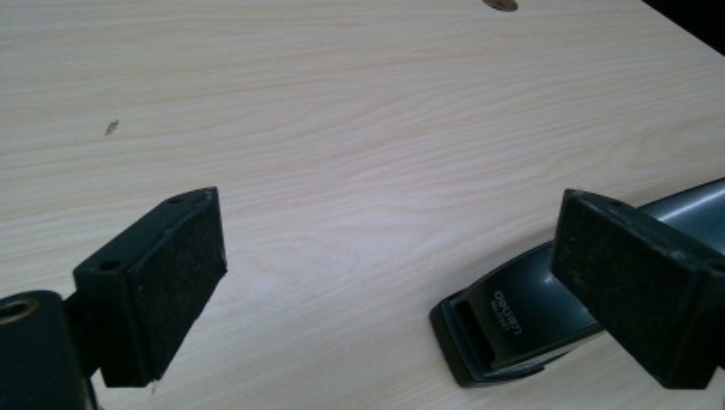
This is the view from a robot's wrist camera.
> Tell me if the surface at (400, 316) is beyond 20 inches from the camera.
No
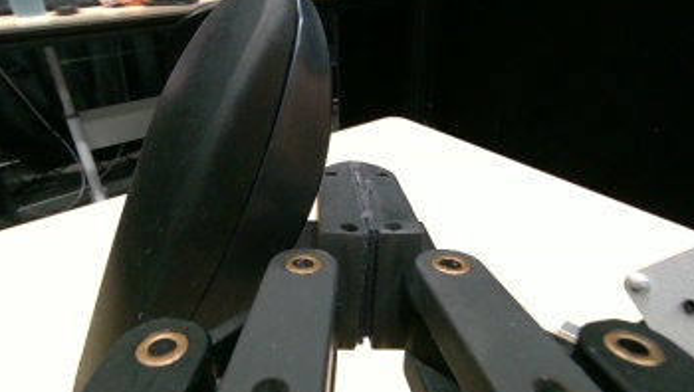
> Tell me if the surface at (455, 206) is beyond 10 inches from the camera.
Yes
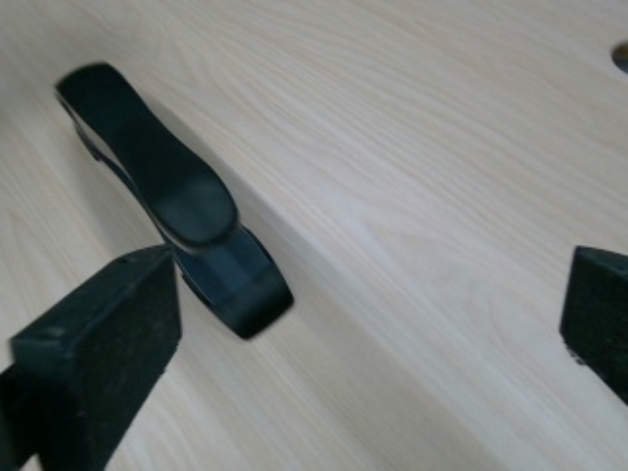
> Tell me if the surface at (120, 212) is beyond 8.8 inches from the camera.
Yes
